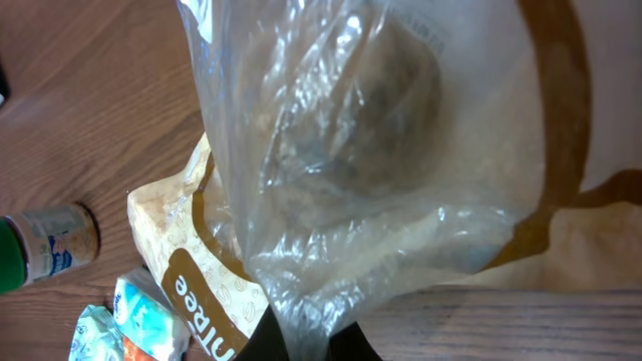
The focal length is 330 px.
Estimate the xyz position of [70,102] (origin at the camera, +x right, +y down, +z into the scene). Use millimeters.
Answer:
(-241, -74, 314)

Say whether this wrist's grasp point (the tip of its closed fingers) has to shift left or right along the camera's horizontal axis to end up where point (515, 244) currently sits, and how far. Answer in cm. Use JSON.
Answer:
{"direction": "right", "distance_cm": 9.3}

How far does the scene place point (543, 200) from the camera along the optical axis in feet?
0.478

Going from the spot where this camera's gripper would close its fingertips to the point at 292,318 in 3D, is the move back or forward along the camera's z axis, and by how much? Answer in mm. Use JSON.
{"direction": "back", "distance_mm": 25}

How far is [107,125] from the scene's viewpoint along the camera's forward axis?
0.292 meters

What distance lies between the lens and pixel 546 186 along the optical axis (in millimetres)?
144

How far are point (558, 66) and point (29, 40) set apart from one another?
450mm

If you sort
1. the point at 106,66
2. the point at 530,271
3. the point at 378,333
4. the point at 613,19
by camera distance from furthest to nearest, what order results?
the point at 106,66 → the point at 378,333 → the point at 530,271 → the point at 613,19

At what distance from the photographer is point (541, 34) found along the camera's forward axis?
5.36 inches

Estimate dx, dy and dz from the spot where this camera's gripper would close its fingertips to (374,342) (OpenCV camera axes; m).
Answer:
(0.036, 0.068, 0.108)

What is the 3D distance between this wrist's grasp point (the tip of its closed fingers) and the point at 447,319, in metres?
0.120

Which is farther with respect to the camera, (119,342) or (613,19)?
(119,342)

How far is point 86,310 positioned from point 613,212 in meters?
0.427

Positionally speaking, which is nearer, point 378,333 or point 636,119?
point 636,119

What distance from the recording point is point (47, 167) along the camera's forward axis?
354 mm

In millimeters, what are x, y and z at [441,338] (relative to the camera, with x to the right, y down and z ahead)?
(70, 90, 183)

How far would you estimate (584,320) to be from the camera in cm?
15.1

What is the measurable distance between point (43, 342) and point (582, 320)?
1.921ft

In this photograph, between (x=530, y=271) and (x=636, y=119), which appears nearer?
(x=636, y=119)

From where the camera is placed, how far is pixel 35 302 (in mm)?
422

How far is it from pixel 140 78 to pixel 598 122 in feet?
0.974

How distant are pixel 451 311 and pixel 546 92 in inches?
4.71

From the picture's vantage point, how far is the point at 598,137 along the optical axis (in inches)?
5.32

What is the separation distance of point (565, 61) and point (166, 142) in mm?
259

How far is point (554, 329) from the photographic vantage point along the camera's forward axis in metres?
0.157

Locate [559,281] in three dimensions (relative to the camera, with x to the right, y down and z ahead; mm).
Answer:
(113, 48, 152)

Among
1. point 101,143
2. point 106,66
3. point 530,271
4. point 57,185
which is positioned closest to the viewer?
point 530,271
